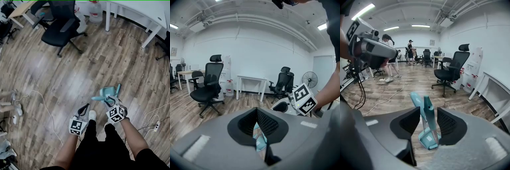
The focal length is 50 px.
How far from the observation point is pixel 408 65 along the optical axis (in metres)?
3.436

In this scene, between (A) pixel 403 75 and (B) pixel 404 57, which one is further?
(B) pixel 404 57

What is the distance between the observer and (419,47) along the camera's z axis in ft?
12.794

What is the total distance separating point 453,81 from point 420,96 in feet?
3.164

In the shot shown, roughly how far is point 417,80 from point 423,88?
0.438 meters

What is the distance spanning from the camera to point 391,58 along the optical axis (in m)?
0.112

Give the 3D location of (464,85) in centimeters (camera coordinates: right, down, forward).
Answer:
(130.1, 1.2, 134.7)

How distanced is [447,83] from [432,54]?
4.076 m

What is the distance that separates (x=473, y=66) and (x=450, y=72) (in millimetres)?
752

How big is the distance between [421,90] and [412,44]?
458.3cm

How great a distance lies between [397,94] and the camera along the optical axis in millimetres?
1079

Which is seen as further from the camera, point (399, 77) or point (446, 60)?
point (399, 77)

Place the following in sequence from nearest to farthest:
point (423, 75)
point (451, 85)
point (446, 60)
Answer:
1. point (451, 85)
2. point (446, 60)
3. point (423, 75)

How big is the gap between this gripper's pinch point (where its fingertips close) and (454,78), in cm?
103.8

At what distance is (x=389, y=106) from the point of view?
0.805 metres

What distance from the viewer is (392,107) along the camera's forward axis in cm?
81.3

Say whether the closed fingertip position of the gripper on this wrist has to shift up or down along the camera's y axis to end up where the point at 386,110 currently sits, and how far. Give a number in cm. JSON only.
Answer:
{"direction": "down", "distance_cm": 41.2}

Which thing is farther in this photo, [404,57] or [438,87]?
[404,57]

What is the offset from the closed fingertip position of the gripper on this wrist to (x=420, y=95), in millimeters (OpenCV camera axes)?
(-95, 184, 1000)

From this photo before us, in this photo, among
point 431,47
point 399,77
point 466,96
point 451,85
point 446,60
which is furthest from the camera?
point 431,47

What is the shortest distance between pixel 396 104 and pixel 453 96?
1271mm

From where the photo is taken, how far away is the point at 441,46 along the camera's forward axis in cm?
344.5

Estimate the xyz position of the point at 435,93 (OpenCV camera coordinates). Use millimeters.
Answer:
(242, 197, 1176)

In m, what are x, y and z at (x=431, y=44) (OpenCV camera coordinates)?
(0.510, -3.702, 3.794)

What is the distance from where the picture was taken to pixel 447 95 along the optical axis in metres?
1.111

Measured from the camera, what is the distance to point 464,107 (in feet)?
2.622

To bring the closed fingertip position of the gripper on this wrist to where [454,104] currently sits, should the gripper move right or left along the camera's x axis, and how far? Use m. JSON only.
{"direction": "right", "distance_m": 0.599}
